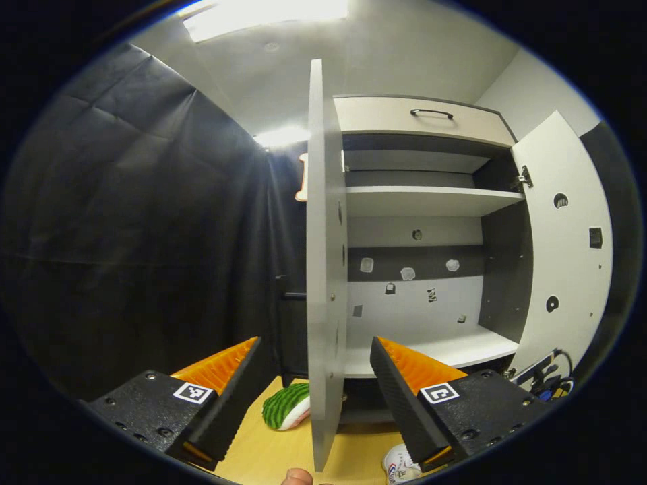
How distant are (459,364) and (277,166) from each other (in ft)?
4.308

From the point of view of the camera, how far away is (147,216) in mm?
438

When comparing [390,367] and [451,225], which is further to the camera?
[451,225]

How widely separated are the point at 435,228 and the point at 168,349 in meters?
0.962

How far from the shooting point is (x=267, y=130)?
3.479 ft

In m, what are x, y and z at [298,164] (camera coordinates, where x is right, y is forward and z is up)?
(-0.144, 1.163, 0.515)

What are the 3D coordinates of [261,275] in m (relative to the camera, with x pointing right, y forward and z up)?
(-0.326, 1.081, -0.198)

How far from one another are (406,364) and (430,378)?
22mm

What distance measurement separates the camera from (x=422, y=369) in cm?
9.0

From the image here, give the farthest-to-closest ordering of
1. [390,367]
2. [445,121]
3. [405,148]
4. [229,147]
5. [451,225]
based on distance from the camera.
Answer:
[229,147] > [451,225] > [405,148] > [445,121] > [390,367]

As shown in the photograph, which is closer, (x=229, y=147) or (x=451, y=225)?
(x=451, y=225)

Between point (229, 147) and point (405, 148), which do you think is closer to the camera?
point (405, 148)

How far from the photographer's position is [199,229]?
0.658 meters

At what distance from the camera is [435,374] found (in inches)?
3.21

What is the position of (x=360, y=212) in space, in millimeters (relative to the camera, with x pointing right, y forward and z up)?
(110, 632, 102)

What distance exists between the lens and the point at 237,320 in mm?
855

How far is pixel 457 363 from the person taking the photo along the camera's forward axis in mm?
370

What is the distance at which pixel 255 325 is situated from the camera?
0.987 meters

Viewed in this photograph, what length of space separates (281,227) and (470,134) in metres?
0.996

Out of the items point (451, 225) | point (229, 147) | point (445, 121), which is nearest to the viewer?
point (445, 121)

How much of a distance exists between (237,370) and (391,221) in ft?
2.146

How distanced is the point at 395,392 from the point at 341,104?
623 mm

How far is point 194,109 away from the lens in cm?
52.4
